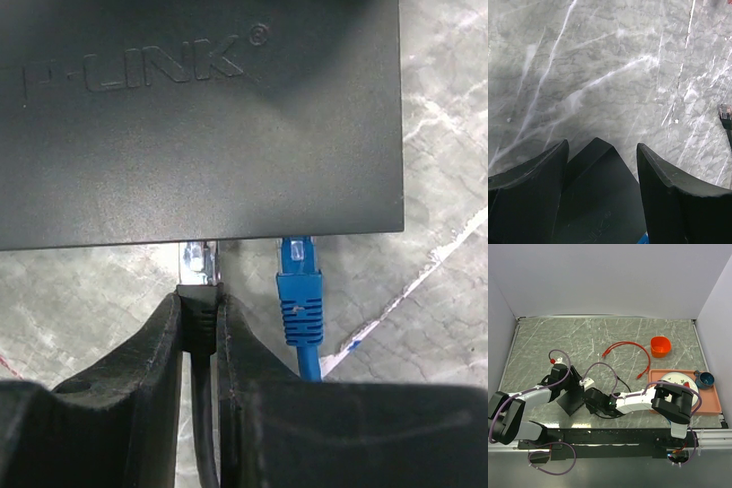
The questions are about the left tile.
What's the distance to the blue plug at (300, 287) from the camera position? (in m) Somewhere near 0.131 m.
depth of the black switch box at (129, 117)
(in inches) It's about 4.8 in away.
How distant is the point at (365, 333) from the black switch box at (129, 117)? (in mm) My estimate is 100 mm.
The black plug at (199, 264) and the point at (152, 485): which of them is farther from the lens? That's the black plug at (199, 264).
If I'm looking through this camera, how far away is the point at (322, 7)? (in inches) 4.4 in.
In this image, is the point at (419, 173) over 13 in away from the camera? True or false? False
